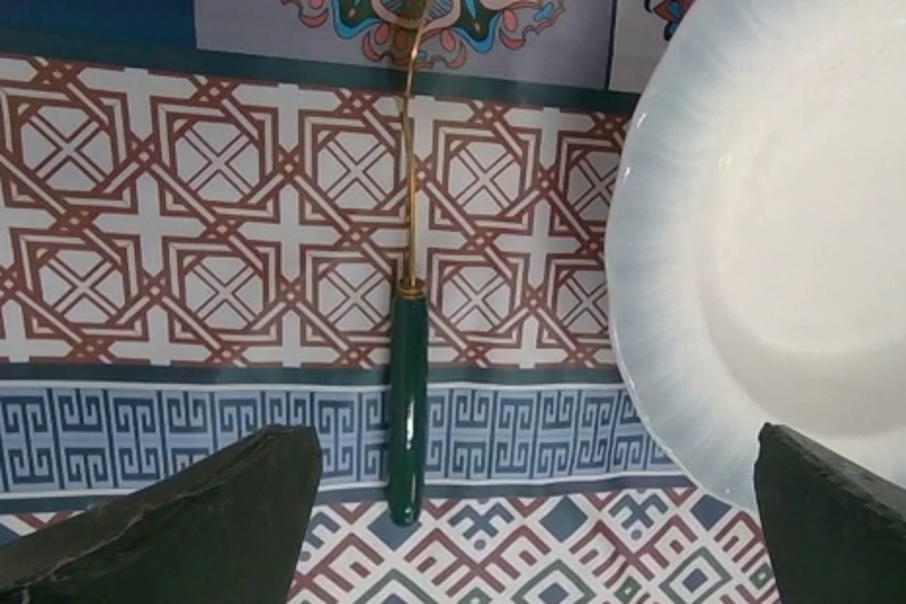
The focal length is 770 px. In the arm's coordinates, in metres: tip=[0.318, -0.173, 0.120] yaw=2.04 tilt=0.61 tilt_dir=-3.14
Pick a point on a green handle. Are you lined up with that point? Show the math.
Green handle: at (408, 322)
Where the gripper would land if lowered straight down: (437, 302)
Error right in the image ≈ -0.010 m
Error up in the image ≈ -0.003 m
Image right, in the arm's axes = (cos(yaw), sin(yaw)) = (cos(2.04), sin(2.04)) = (-0.452, 0.892)
Image up, in the arm's axes = (-sin(yaw), cos(yaw)) = (-0.892, -0.452)
Move = error right × image right + error up × image up = -0.010 × (-0.452, 0.892) + (-0.003) × (-0.892, -0.452) = (0.007, -0.008) m
Goal = tip + move = (0.318, -0.173) + (0.007, -0.008) = (0.325, -0.181) m
Length of the move = √(0.007² + (-0.008)²) = 0.011 m
Lined up (within 0.02 m)? 0.011 < 0.02, so yes
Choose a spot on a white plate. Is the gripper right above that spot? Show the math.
White plate: at (875, 238)
Where the gripper would land if lowered straight down: (437, 302)
Error right in the image ≈ 0.153 m
Error up in the image ≈ 0.014 m
Image right, in the arm's axes = (cos(yaw), sin(yaw)) = (cos(2.04), sin(2.04)) = (-0.452, 0.892)
Image up, in the arm's axes = (-sin(yaw), cos(yaw)) = (-0.892, -0.452)
Move = error right × image right + error up × image up = 0.153 × (-0.452, 0.892) + 0.014 × (-0.892, -0.452) = (-0.082, 0.130) m
Goal = tip + move = (0.318, -0.173) + (-0.082, 0.130) = (0.236, -0.043) m
Length of the move = √((-0.082)² + 0.130²) = 0.154 m
Lined up (within 0.02 m)? 0.154 ≥ 0.02, so no
